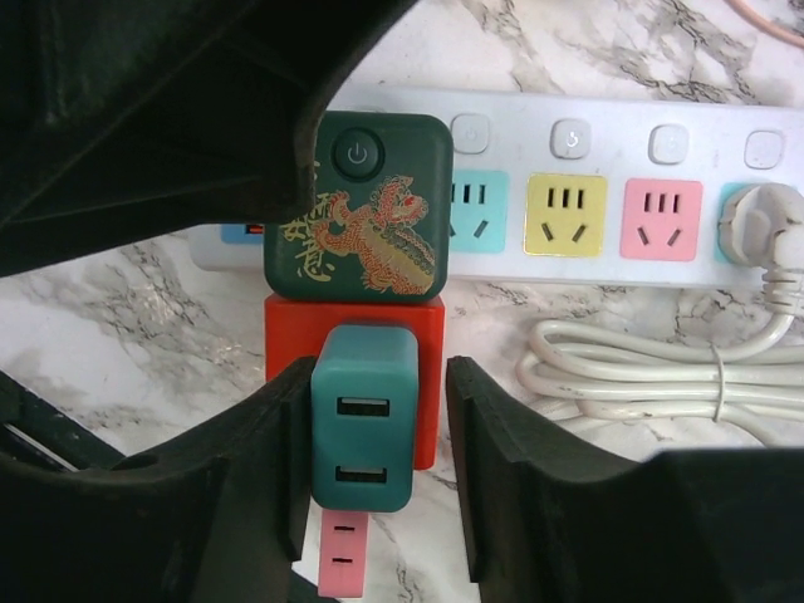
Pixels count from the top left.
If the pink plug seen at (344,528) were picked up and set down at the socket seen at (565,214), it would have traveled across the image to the right.
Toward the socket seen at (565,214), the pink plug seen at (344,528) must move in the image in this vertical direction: up.
